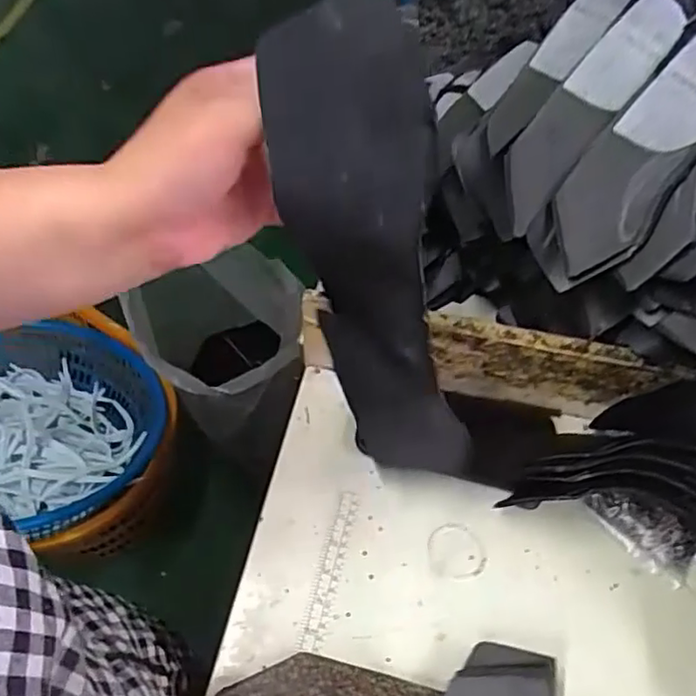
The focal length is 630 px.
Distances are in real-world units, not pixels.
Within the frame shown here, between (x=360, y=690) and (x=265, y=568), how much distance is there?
0.124m

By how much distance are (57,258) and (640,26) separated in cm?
41.6

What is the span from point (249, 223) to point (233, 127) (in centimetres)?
6.8

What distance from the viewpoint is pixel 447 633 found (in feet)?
1.524

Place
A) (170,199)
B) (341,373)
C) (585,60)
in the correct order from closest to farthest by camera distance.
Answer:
(170,199)
(341,373)
(585,60)

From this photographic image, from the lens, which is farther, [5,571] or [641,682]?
[641,682]

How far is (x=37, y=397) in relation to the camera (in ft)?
3.884

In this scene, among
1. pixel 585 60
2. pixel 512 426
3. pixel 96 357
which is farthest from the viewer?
pixel 96 357

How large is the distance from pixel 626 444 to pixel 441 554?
16.9 cm

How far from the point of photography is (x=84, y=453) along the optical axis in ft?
3.526

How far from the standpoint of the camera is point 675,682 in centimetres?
45.0

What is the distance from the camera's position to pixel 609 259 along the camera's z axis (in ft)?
1.661

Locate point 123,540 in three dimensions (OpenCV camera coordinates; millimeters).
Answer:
(-434, 375, 1149)

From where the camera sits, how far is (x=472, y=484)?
1.767 feet

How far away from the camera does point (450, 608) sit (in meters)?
0.477

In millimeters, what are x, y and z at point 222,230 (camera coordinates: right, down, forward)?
(-63, -55, 326)

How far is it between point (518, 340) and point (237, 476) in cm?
77.2

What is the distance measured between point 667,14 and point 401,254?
0.296 meters

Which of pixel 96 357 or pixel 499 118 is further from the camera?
pixel 96 357

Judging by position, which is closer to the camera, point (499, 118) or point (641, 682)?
point (641, 682)

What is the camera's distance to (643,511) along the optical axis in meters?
0.512

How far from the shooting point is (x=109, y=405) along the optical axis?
1221mm

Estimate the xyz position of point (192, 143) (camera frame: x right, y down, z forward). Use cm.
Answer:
(-6.8, -8.6, 29.2)
